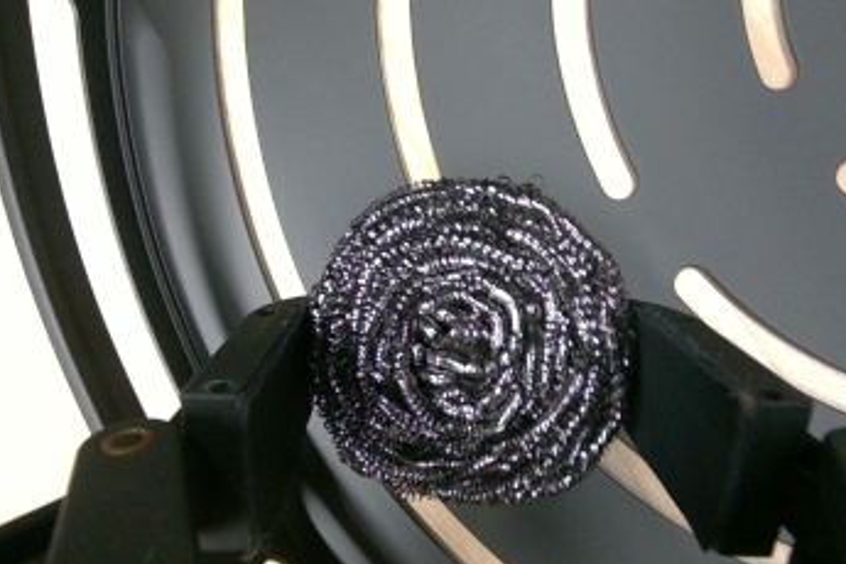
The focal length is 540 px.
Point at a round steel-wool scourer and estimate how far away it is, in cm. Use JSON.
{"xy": [469, 300], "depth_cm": 7.5}
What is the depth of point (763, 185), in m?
0.119
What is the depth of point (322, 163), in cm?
12.9
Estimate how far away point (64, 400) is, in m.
0.141
